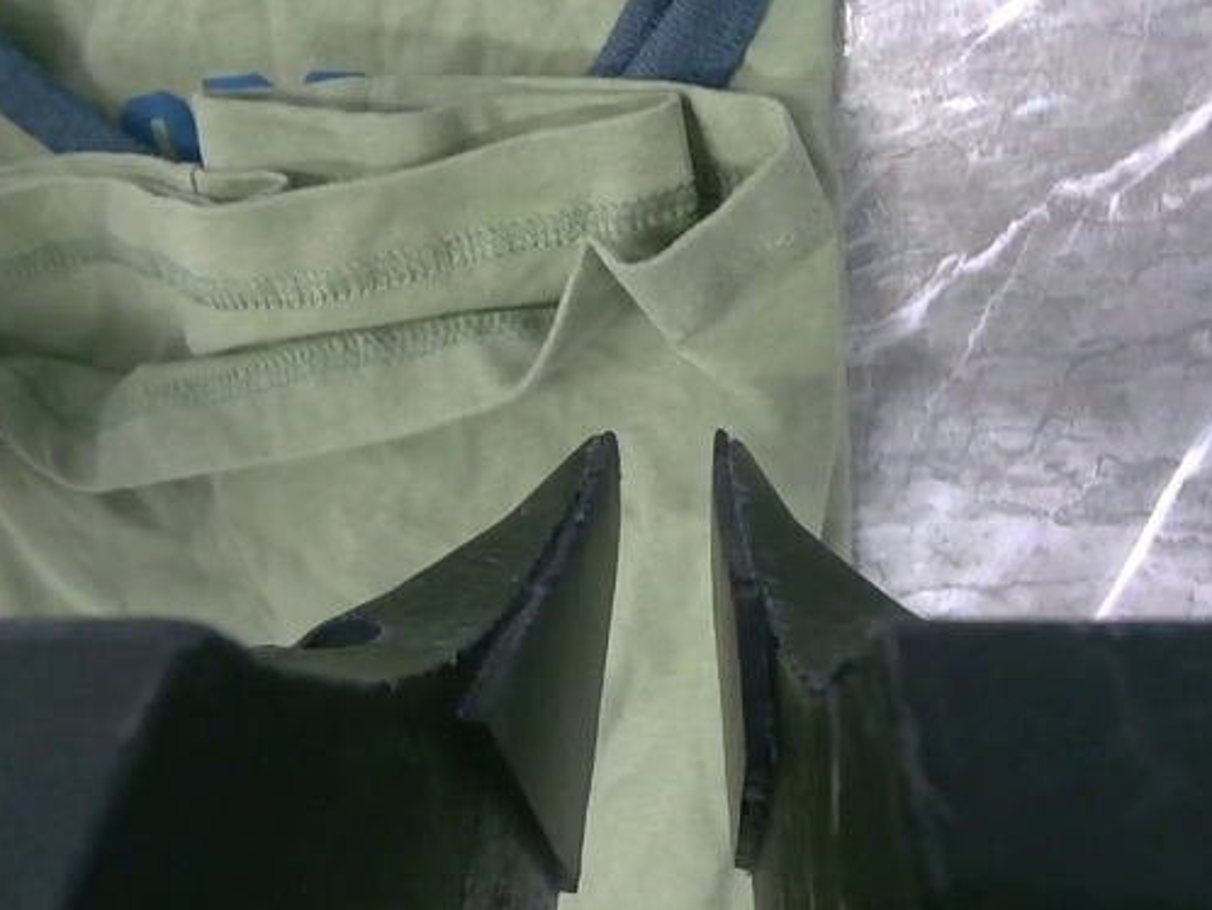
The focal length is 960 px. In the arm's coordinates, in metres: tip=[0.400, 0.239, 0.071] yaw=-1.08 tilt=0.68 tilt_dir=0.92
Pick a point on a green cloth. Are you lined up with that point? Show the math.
Green cloth: pixel (273, 371)
Where the gripper would land if lowered vertically: (728, 396)
Error right in the picture ~ -0.089 m
Error up in the picture ~ 0.001 m
Picture right, in the arm's axes = (cos(yaw), sin(yaw)) = (cos(-1.08), sin(-1.08)) = (0.471, -0.882)
Picture up, in the arm's axes = (-sin(yaw), cos(yaw)) = (0.882, 0.471)
Move = error right * picture right + error up * picture up = -0.089 * (0.471, -0.882) + 0.001 * (0.882, 0.471) = (-0.041, 0.079) m
New position = tip + move = (0.400, 0.239) + (-0.041, 0.079) = (0.359, 0.318) m
Length of the move = sqrt((-0.041)**2 + 0.079**2) = 0.089 m
Lined up (within 0.02 m)? 0.089 >= 0.02, so no
